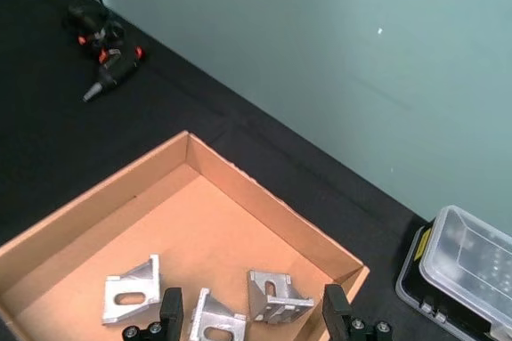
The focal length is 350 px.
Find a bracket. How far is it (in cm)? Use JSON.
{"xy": [142, 280], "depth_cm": 26.5}
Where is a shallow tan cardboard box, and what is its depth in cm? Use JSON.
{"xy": [182, 205], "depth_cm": 32.6}
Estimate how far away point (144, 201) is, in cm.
32.0
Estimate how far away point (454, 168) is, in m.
0.591
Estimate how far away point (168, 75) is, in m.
0.448
